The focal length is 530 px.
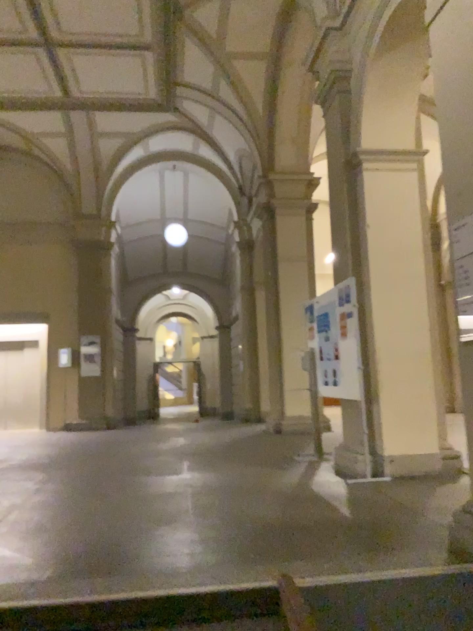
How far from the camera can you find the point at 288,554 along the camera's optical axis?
2.90m

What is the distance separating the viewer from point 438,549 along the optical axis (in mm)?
2889

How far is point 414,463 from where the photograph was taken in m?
4.88

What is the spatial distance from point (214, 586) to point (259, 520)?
1.11 meters

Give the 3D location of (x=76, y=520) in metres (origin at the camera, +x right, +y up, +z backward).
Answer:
(-1.15, -1.52, -3.79)

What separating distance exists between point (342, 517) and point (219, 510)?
3.00 feet

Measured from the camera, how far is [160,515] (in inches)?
151

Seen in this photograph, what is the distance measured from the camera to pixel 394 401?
493cm

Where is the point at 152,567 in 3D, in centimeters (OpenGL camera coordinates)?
(-44, -139, -283)

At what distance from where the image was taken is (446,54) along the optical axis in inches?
116

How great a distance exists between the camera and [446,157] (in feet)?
10.1

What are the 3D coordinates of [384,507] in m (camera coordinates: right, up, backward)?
(1.07, -1.43, -3.80)

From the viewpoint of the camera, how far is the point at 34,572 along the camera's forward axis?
2.86 metres

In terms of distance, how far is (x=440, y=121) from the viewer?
3045mm
